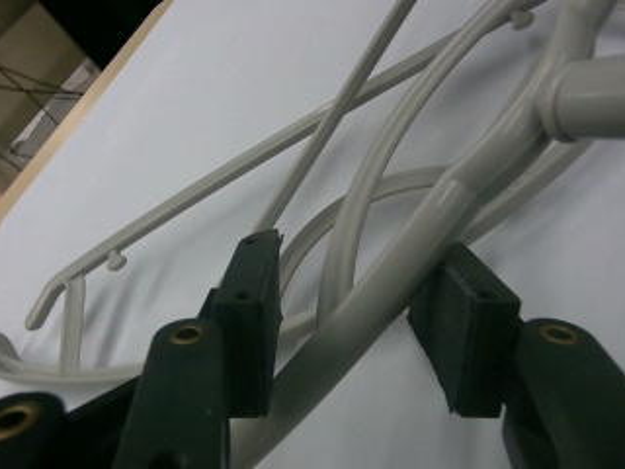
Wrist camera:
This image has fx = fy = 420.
Can you tell how far pixel x=348, y=317 is from the camera?
Its depth is about 8.7 cm.
Straight-line distance, pixel x=4, y=73 to pixel x=348, y=317?
My estimate is 172.0 cm.
Compare the depth of pixel x=4, y=73 and pixel x=178, y=219; which is closer to the camera?
Pixel x=178, y=219 is nearer.
What is the true 3D distance from pixel x=336, y=83 to pixel x=260, y=344?
It comes to 22.2 cm.
please estimate depth for pixel x=291, y=444
It's about 14.8 cm away.
Now determine: pixel x=260, y=344 or pixel x=336, y=83, which is farther from the camera?
That would be pixel x=336, y=83.
